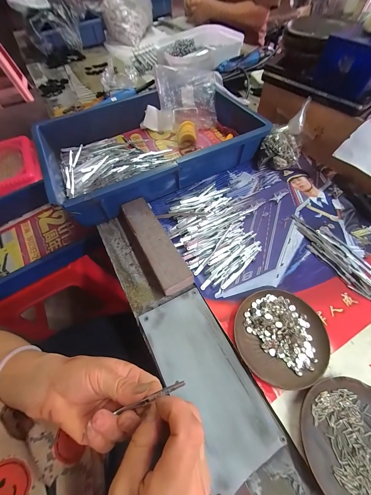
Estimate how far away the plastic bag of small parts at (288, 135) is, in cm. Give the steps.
Endpoints: (309, 97), (259, 168)
True size ≈ 18.0 cm
Size in pixels = √((309 - 259)² + (168 - 97)²) = 87 px
Focal length ≈ 200 px
Distance from the camera = focal length × true size / size in pixels = 200 × 18.0 / 87 = 41.4 cm
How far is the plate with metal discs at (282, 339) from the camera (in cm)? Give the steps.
Endpoints: (282, 290), (282, 389)
True size ≈ 13.1 cm
Size in pixels = 389 - 290 = 99 px
Distance from the camera = focal length × true size / size in pixels = 200 × 13.1 / 99 = 26.5 cm
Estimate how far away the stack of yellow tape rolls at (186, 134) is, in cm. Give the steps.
Endpoints: (186, 120), (186, 147)
True size ≈ 6.4 cm
Size in pixels = 147 - 120 = 27 px
Distance from the camera = focal length × true size / size in pixels = 200 × 6.4 / 27 = 47.4 cm
